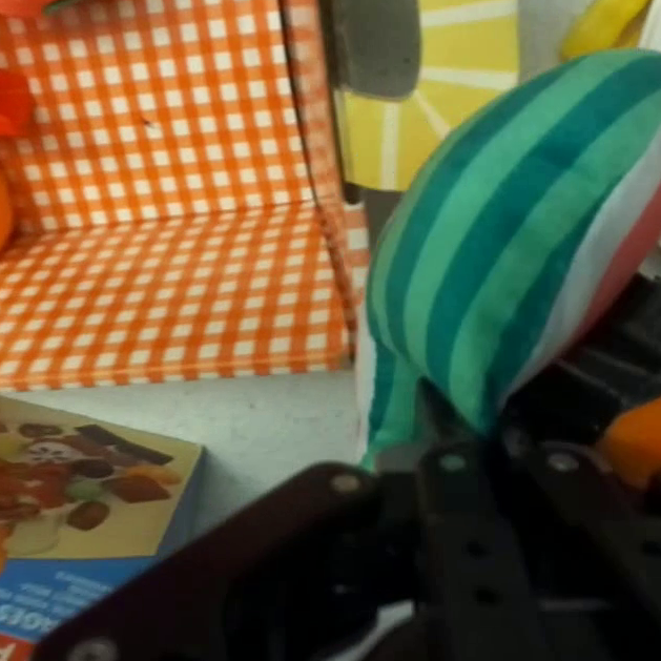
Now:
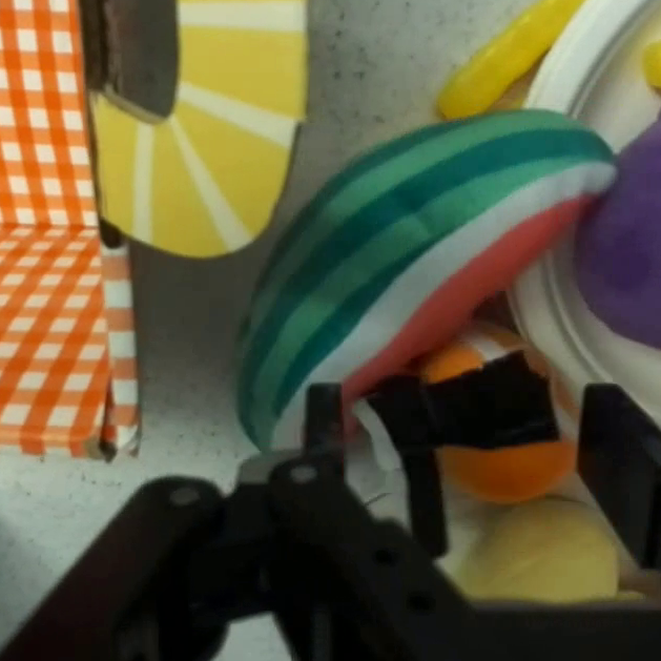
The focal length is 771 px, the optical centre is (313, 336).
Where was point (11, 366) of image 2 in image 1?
[263, 312]
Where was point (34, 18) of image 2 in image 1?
[228, 41]
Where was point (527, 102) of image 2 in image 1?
[642, 37]
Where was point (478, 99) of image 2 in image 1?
[600, 41]
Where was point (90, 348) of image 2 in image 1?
[320, 291]
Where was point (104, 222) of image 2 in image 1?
[349, 185]
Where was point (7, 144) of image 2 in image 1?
[209, 147]
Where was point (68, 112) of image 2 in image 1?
[257, 113]
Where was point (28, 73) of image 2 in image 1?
[232, 85]
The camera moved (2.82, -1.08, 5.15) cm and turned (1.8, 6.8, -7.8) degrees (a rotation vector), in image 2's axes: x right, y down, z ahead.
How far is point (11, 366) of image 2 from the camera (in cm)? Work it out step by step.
Same point in image 1: (263, 312)
Lens distortion: small
Corrected for the turn = (263, 312) rotated by (-1.8, -6.8, 7.8) degrees = (172, 323)
Shift in x = 172 - 11 = 161 px
Pixels from centre = 172 - 313 = -141 px
Depth = (focal length × move right - pixels from centre × move ahead) / shift = (771 × 2.82 - (-141) × 5.15) / 161 = (2174.22 - (-726.15)) / 161 = 2900.37 / 161 = 18.0 cm
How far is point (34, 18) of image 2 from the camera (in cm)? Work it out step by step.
Same point in image 1: (228, 41)
Lens distortion: small
Corrected for the turn = (228, 41) rotated by (-1.8, -6.8, 7.8) degrees = (175, 49)
Shift in x = 175 - 34 = 141 px
Pixels from centre = 175 - 313 = -138 px
Depth = (focal length × move right - pixels from centre × move ahead) / shift = (771 × 2.82 - (-138) × 5.15) / 141 = (2174.22 - (-710.7)) / 141 = 2884.92 / 141 = 20.5 cm
